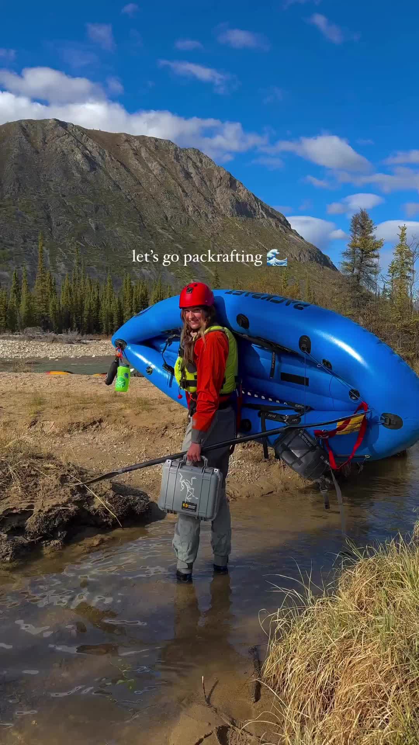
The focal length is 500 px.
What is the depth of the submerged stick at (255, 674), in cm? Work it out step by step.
Edges: (254, 645), (258, 701)
Actual size ≈ 29.7 cm
Size in pixels = sqrt((258 - 254)^2 + (701 - 645)^2) = 56 px
Distance = focal length * actual size / size in pixels = 500 * 29.7 / 56 = 265.2 cm
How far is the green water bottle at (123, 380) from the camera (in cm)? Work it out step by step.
Edges: (125, 366), (121, 392)
Actual size ≈ 37.4 cm
Size in pixels = sqrt((125 - 121)^2 + (392 - 366)^2) = 26 px
Distance = focal length * actual size / size in pixels = 500 * 37.4 / 26 = 719.2 cm
